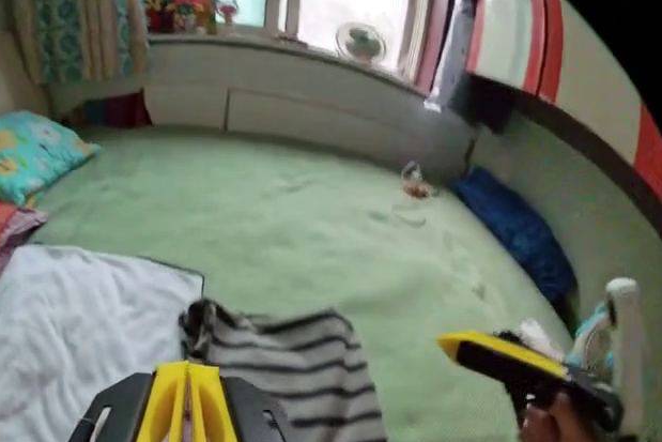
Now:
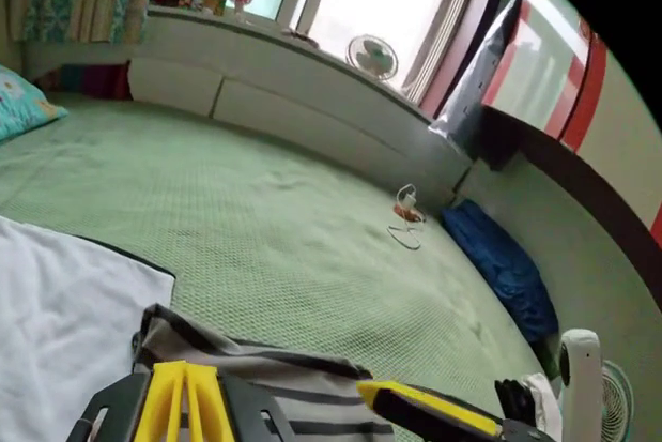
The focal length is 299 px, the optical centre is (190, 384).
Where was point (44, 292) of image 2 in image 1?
[121, 294]
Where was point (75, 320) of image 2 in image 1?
[142, 309]
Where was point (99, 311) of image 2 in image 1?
[156, 303]
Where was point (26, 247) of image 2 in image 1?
[104, 268]
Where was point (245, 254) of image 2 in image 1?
[256, 253]
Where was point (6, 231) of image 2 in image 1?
[89, 259]
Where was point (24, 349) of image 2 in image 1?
[116, 327]
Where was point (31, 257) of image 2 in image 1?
[109, 274]
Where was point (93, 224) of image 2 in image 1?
[143, 245]
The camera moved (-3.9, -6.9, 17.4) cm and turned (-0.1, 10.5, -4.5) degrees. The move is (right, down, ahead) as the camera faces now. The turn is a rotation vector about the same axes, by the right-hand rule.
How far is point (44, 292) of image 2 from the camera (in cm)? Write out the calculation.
In image 1: (121, 294)
Lens distortion: too large to triangulate
Estimated depth ~ 26.8 cm
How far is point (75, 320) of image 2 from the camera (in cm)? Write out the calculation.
In image 1: (142, 309)
Lens distortion: too large to triangulate
Estimated depth ~ 27.3 cm
